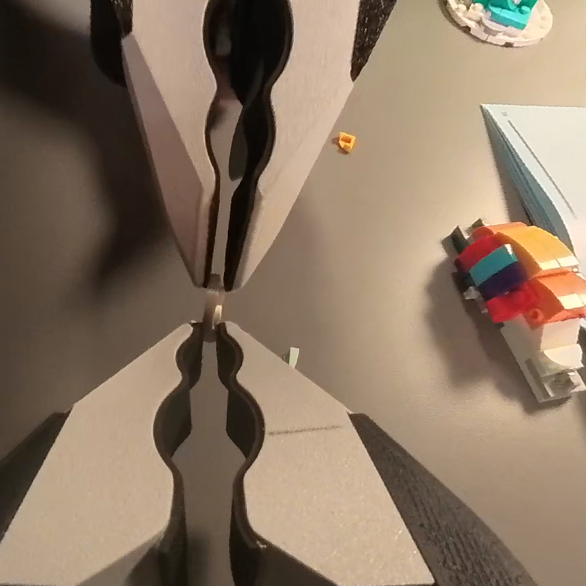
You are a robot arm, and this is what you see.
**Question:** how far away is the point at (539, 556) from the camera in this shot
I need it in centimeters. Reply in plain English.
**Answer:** I'd estimate 15.8 centimeters.

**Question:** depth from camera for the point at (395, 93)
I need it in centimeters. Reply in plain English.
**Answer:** Around 27.4 centimeters.

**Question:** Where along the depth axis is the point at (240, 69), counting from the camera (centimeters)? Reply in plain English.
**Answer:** It's 16.9 centimeters away.

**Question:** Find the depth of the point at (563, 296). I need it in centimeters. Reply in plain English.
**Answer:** 18.4 centimeters or so.

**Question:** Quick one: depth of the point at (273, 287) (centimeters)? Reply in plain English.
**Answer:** The depth is 19.1 centimeters.

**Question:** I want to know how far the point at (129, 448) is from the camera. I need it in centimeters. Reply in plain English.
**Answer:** It's roughly 8.0 centimeters from the lens.

